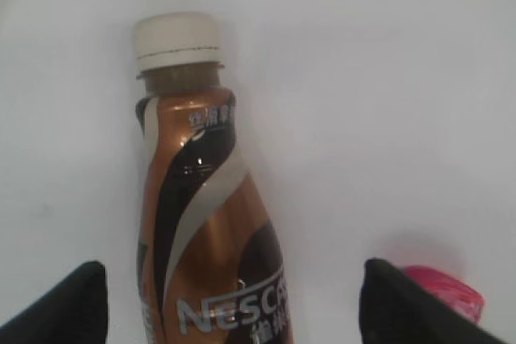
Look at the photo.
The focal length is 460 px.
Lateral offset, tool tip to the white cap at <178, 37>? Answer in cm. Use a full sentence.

With respect to the gripper tips, the lateral displacement of the white cap at <178, 37> is 1.8 centimetres left.

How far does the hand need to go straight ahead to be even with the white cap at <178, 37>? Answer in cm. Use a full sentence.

The approach-axis offset between the TCP and the white cap at <178, 37> is 5.7 centimetres.

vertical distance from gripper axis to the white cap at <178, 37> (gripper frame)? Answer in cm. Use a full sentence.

Measured in the wrist cam image, the white cap at <178, 37>'s vertical distance from the end effector's aim line is 5.9 centimetres up.

